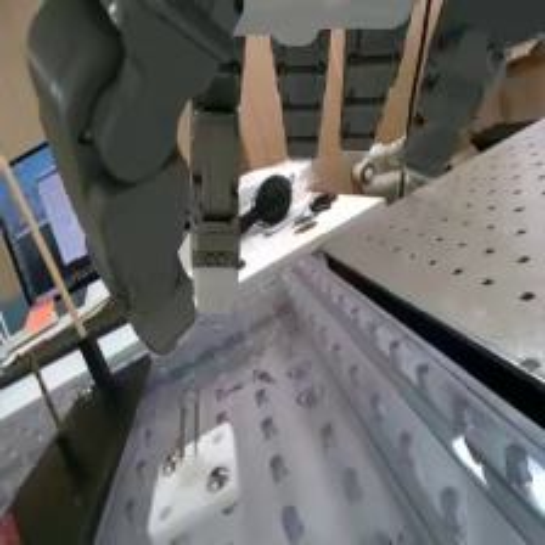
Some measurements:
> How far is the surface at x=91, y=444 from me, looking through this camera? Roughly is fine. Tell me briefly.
Around 0.22 meters.
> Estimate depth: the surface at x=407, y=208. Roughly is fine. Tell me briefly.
Depth: 0.36 meters.
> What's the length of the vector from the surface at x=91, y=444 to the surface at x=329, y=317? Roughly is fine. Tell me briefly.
Estimated: 0.17 meters.
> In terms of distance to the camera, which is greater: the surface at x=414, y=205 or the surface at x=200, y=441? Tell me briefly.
The surface at x=414, y=205 is the farther one.
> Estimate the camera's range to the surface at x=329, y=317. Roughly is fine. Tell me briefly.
Approximately 0.24 meters.
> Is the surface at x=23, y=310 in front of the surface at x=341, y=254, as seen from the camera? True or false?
False.
